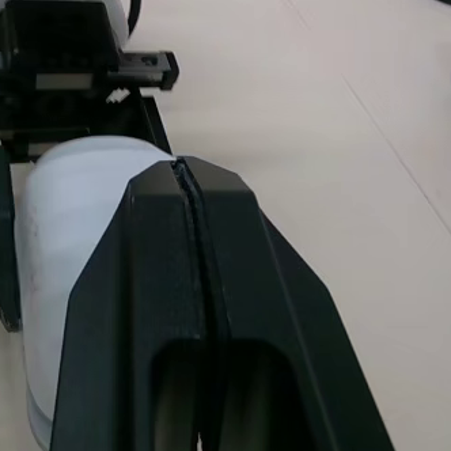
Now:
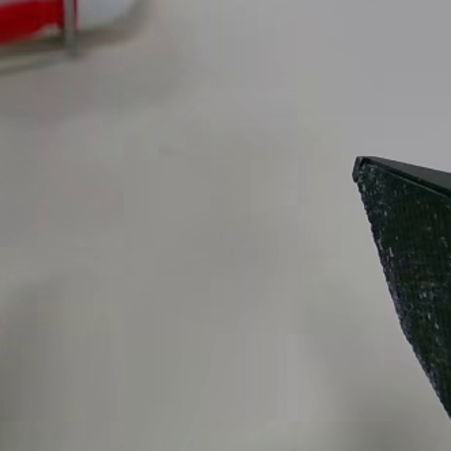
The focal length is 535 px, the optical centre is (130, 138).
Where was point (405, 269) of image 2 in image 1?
on the gripper
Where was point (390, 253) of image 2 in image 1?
on the gripper
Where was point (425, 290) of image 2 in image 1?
on the gripper
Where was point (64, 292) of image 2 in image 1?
out of view
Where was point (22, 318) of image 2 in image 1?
out of view
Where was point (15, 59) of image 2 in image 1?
hidden
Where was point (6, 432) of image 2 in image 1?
out of view
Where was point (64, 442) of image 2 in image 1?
out of view
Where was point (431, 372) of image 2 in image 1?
on the gripper
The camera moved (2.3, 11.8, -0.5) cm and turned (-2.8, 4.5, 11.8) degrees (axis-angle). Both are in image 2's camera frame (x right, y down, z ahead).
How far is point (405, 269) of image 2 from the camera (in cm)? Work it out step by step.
Same point in image 1: it moves with the camera, so can't triangulate
Depth ~ 8.6 cm
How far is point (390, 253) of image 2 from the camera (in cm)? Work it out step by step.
Same point in image 1: it moves with the camera, so can't triangulate
Depth ~ 9.1 cm
